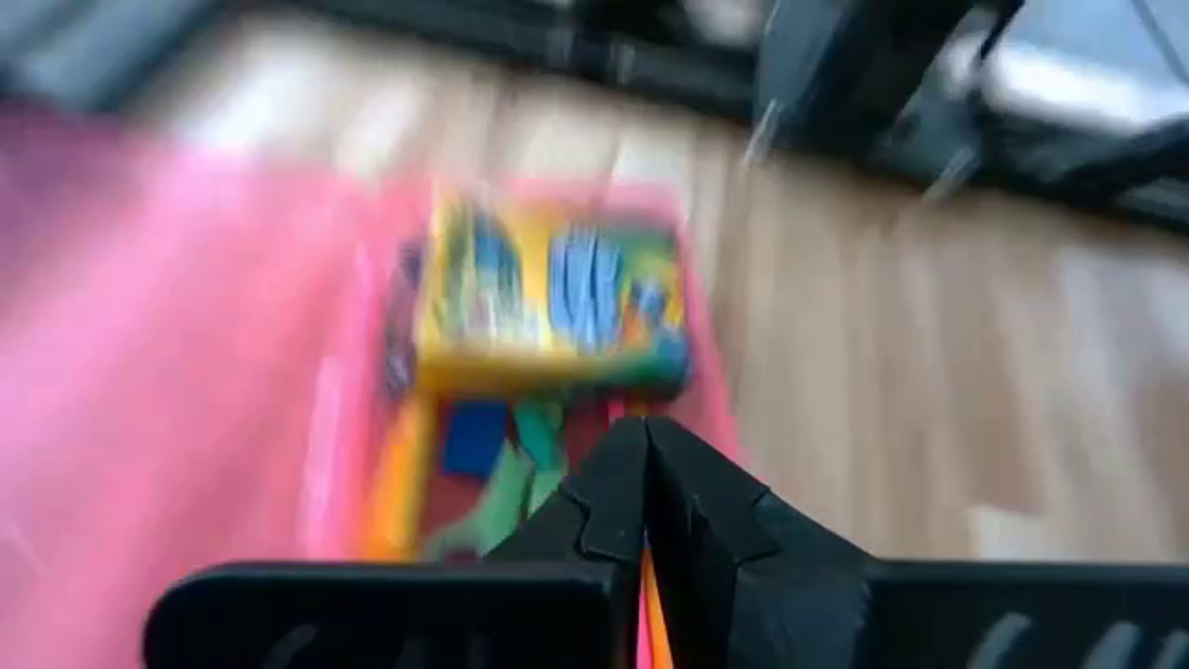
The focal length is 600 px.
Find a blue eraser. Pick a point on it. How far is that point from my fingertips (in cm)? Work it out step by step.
Where the fingertips would meet: pixel (654, 444), depth ≈ 11.0 cm
Blue eraser: pixel (476, 428), depth ≈ 20.5 cm
Ahead = object depth − fingertip depth = 20.5 − 11.0 = 9.5 cm
Right of the fingertips ≈ -5.2 cm
Down from the fingertips ≈ 1.1 cm
Total distance = √(ahead² + right² + down²) = √(9.5² + (-5.2)² + 1.1²) = 10.9 cm
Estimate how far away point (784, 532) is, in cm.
6.4
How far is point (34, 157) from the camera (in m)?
0.255
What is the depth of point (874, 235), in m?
0.307
